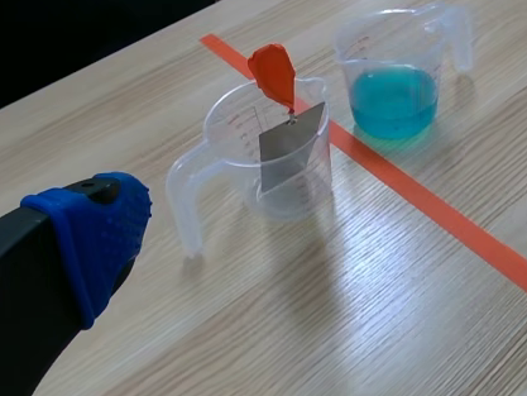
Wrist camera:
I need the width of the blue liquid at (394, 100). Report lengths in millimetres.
71 millimetres
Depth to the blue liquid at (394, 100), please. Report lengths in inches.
16.0 inches
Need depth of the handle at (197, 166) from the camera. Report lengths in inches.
14.0 inches
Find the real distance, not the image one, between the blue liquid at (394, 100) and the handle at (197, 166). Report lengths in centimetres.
16.7 centimetres
